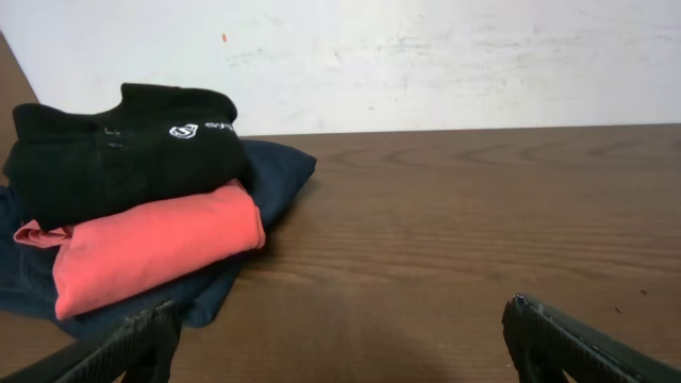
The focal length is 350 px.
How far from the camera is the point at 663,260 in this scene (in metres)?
0.326

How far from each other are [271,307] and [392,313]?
10.4 cm

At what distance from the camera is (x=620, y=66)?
20.91 inches

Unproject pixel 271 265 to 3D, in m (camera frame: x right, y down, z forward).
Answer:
(-0.071, 0.073, 0.345)

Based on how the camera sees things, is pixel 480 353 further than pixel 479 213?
No

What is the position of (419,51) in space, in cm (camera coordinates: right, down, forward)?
(11.9, -21.8, 53.3)

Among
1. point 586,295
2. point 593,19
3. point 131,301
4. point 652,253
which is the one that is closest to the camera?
point 131,301

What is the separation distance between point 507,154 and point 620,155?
0.525 ft

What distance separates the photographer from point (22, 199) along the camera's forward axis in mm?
249

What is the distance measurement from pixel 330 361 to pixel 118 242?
178 mm

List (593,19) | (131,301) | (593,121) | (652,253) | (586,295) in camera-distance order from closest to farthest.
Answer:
(131,301) → (586,295) → (652,253) → (593,19) → (593,121)

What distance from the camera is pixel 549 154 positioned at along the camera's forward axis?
0.512m

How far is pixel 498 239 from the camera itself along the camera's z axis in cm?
36.1

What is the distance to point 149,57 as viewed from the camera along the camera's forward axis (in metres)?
0.572

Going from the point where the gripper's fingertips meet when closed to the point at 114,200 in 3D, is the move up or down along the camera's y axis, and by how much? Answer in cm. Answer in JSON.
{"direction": "up", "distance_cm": 2.7}

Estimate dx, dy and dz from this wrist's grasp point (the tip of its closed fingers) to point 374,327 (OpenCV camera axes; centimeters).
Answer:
(2.6, 7.6, 18.5)

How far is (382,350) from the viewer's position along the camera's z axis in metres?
0.263

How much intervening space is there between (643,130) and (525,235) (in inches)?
15.61

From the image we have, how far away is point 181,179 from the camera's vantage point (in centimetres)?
29.4

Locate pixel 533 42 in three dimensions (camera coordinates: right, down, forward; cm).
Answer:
(28.8, -22.7, 51.7)

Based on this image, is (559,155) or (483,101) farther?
(483,101)

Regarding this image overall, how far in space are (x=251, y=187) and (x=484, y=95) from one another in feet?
1.363

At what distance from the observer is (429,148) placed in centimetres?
54.8

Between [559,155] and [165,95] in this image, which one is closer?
[165,95]

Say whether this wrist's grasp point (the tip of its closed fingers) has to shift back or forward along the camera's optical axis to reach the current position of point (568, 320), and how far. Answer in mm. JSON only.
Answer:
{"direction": "back", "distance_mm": 22}

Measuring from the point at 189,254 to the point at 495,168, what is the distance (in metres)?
0.408

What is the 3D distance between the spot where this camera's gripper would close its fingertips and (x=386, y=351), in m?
0.191
